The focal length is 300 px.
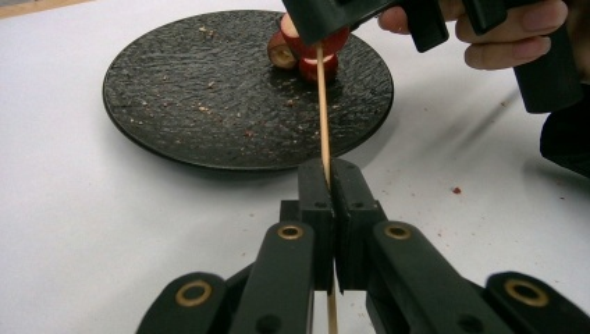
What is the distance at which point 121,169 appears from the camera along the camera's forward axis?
18.6 centimetres

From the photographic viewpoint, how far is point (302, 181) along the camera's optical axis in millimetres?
93

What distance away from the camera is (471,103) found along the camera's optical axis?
25.5 cm

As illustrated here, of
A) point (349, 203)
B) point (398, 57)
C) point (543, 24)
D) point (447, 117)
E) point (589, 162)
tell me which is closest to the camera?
point (349, 203)

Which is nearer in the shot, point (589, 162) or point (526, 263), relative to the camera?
point (526, 263)

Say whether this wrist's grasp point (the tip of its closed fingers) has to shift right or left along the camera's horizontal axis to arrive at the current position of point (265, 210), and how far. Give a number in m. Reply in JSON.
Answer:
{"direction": "left", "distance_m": 0.027}

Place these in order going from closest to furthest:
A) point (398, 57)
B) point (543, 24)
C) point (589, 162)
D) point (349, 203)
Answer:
point (349, 203) → point (543, 24) → point (589, 162) → point (398, 57)

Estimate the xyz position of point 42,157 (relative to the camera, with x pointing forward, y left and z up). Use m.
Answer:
(0.187, 0.158, 0.006)

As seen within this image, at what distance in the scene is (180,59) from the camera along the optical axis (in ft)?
0.81

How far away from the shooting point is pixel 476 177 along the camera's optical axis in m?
0.20

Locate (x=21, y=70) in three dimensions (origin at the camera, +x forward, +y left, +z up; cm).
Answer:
(24.7, 22.5, 8.0)

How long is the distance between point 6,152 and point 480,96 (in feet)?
1.17

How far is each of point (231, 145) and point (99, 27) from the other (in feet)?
0.77

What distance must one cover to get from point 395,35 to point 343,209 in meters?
0.31

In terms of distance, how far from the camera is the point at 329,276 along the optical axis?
0.08 meters

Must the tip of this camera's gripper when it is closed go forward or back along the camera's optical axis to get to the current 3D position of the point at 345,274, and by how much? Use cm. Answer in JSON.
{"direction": "back", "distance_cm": 3.4}

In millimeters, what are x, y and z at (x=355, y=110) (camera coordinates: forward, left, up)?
(213, -42, 40)

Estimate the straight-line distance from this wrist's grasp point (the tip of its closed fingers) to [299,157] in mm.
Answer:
61

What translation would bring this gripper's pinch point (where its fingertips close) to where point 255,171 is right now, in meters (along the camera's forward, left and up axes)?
(0.049, 0.031, 0.005)

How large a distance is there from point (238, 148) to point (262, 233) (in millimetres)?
53

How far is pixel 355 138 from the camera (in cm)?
18.6

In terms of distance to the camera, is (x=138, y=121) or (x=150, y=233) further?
(x=138, y=121)

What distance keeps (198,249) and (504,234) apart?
16.9 cm

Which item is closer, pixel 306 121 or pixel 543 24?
pixel 543 24

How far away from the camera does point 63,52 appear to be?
0.27 meters

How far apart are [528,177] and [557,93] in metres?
0.06

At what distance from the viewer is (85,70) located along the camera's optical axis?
0.828ft
